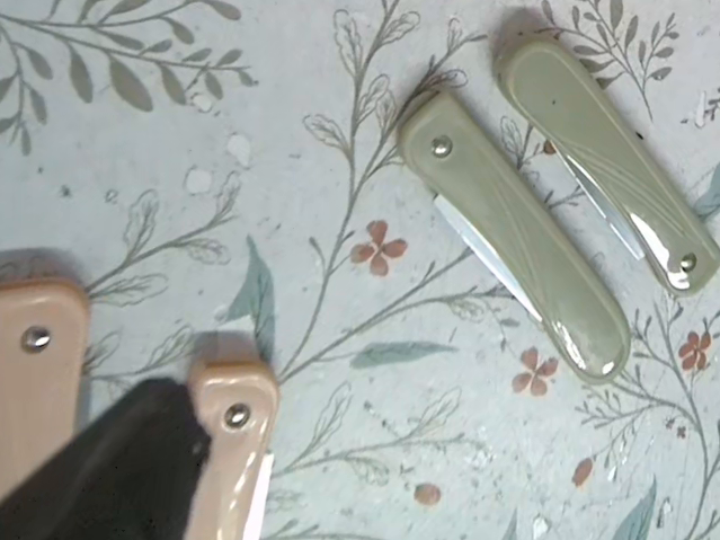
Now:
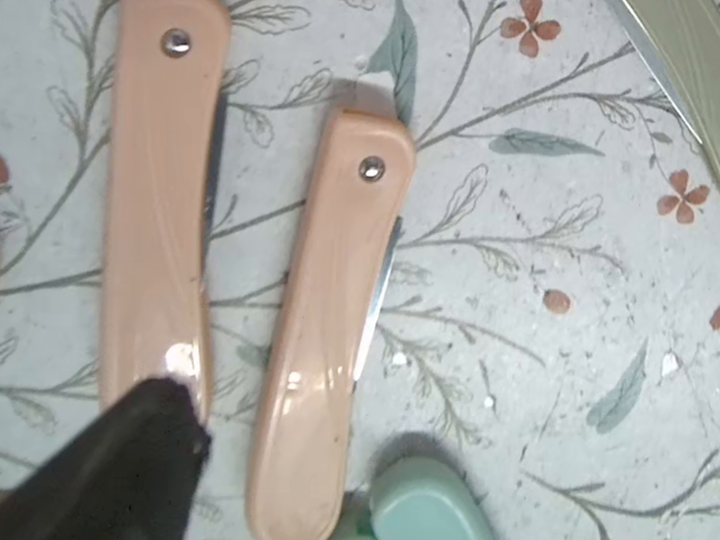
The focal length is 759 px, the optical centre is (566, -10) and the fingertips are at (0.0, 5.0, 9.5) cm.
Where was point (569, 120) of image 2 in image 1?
[422, 324]
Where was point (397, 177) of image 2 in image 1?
[262, 417]
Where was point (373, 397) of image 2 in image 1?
out of view
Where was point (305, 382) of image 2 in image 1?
out of view
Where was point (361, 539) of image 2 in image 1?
out of view
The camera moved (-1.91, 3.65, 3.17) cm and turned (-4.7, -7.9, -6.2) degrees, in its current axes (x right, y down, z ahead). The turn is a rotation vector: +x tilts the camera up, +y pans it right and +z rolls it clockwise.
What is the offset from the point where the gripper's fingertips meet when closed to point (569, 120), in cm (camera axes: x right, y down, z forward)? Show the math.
In image 1: (422, 324)
Lens distortion: small, but non-square pixels can throw off triangulation
Depth by eye ≈ 19.4 cm
Right of the camera ≈ 0.1 cm
Down from the camera ≈ 3.1 cm
From the fingertips = (right, down, depth) − fingertips = (0.1, 3.1, 19.4) − (0.0, 5.0, 9.5) = (0.1, -1.9, 9.9) cm
If I closed now, would that point be between the fingertips? no
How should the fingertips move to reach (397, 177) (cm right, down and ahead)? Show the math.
In image 1: (262, 417)
Lens distortion: small, but non-square pixels can throw off triangulation
Depth by eye ≈ 17.7 cm
Right of the camera ≈ -3.9 cm
Down from the camera ≈ 4.1 cm
From the fingertips = (right, down, depth) − fingertips = (-3.9, 4.1, 17.7) − (0.0, 5.0, 9.5) = (-3.9, -0.9, 8.2) cm
If I closed now, would that point be between the fingertips? no
